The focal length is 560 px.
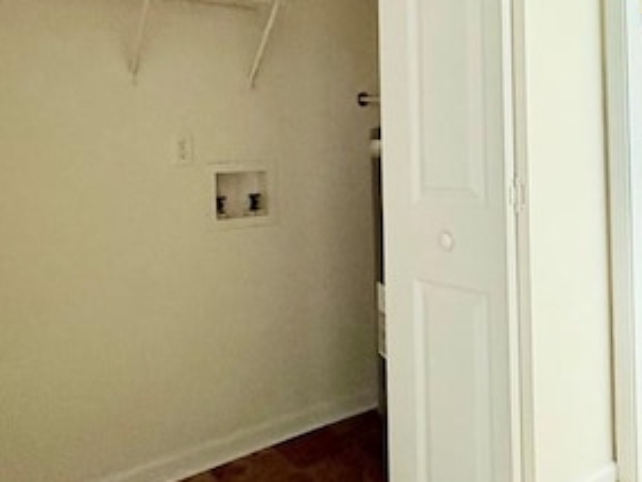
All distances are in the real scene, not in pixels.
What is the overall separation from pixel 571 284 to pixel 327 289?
112 cm

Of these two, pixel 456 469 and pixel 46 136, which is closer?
pixel 456 469

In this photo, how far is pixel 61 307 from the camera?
6.84 feet

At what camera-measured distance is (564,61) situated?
1.66 meters

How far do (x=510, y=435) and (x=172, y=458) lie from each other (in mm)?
1452

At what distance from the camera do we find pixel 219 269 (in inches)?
91.7

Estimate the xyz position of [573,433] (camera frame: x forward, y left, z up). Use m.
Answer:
(1.86, -0.84, -0.61)

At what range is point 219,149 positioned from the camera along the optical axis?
2.26 metres

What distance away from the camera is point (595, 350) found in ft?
6.19

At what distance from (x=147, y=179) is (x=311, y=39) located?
2.99 ft

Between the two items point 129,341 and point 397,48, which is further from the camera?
point 129,341

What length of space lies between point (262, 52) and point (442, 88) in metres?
1.17

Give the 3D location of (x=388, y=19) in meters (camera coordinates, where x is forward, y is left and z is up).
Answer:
(1.38, -0.18, 0.59)

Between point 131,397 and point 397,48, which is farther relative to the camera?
point 131,397

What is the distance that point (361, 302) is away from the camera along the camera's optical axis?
8.81ft

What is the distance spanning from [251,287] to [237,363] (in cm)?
30

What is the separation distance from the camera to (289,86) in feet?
7.78

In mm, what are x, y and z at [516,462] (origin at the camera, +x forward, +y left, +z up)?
(1276, -443, -471)

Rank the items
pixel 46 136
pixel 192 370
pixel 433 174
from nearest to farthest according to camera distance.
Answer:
1. pixel 433 174
2. pixel 46 136
3. pixel 192 370

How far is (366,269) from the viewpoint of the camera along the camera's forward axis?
8.82ft

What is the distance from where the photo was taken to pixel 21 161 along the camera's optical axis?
6.40ft

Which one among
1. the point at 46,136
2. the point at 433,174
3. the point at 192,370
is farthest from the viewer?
the point at 192,370

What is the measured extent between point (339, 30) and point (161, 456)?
6.06 feet
